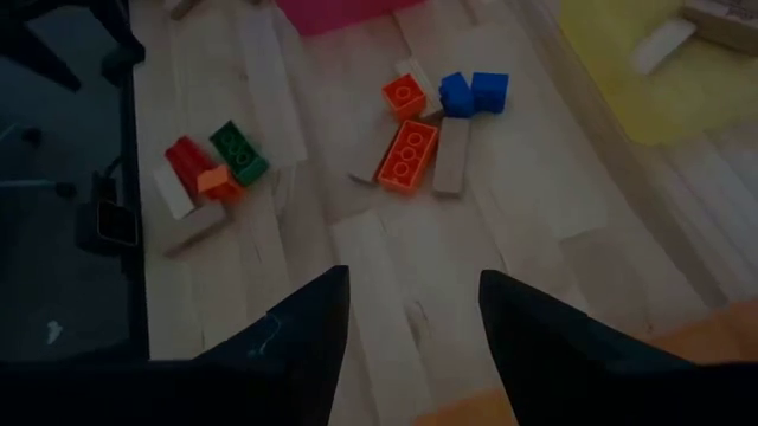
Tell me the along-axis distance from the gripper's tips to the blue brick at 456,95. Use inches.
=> Approx. 10.5 in
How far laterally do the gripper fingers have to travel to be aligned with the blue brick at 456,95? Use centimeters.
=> Right: 5.6 cm
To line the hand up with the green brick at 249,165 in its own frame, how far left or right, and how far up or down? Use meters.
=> Left: 0.144 m and down: 0.032 m
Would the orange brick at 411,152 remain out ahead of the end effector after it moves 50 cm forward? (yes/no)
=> No
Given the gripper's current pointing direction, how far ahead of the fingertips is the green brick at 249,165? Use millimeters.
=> Approx. 280 mm
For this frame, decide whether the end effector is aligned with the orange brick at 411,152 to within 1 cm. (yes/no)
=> No
